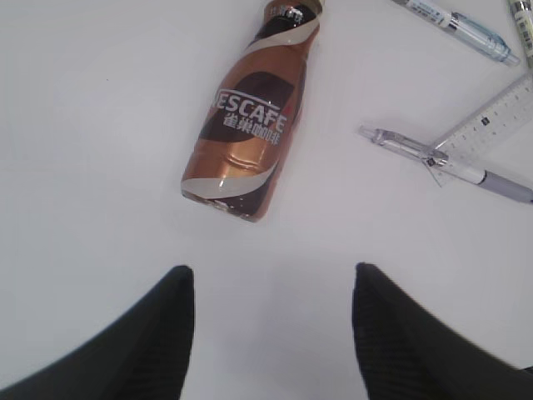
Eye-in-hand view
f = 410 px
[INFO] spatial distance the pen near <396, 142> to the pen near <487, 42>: 102 mm.
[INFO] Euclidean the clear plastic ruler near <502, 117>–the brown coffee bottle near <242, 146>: 196 mm.
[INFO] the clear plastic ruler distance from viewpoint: 299 mm.
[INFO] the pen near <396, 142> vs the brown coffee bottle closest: The brown coffee bottle.
